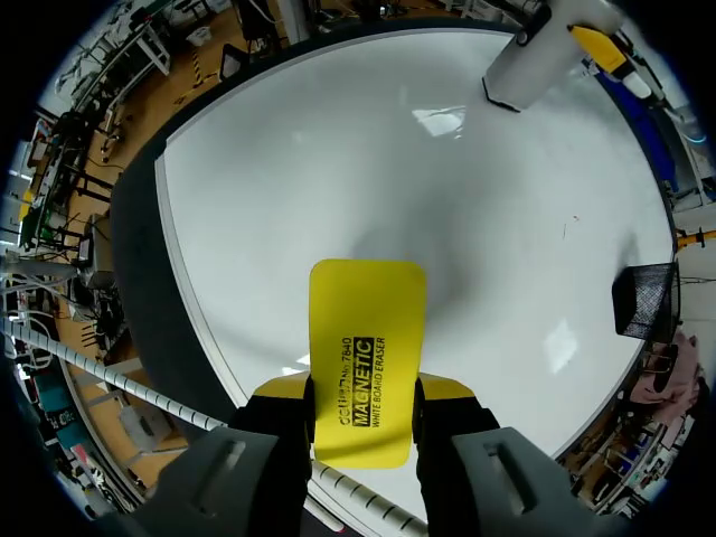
If I drew a straight line from point <407, 171> to the yellow eraser seen at <365, 359>, how long would it be?
approx. 14.3 centimeters
Guess how far the yellow eraser seen at <365, 359> is from the lens.
approx. 9.4 centimeters
I'd like to know which is nearer the camera: point <198, 331> or point <371, 391>.
point <371, 391>
Looking at this photo, is point <356, 459> farther from the camera than point <542, 156>? (yes/no)
no
Is point <356, 151> in excess of 37 centimeters from the lens? (yes/no)
no
